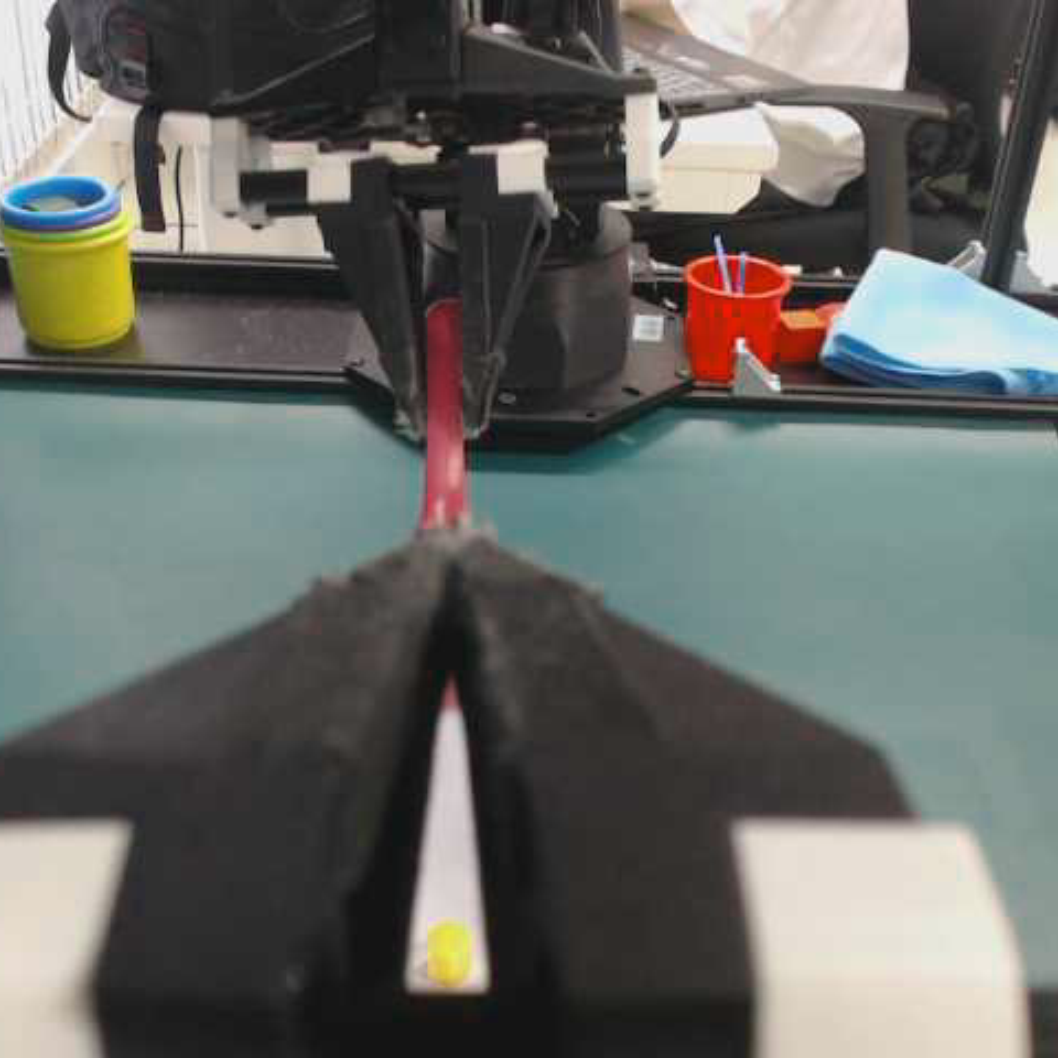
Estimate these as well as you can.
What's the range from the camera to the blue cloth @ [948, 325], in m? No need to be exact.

The blue cloth @ [948, 325] sits about 0.86 m away.

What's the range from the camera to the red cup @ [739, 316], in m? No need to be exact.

The red cup @ [739, 316] sits about 0.81 m away.

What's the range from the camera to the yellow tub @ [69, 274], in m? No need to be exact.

The yellow tub @ [69, 274] sits about 0.79 m away.

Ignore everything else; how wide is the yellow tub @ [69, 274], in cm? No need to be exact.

It's about 7 cm across.

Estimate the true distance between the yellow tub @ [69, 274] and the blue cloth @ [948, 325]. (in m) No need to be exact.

~0.52 m

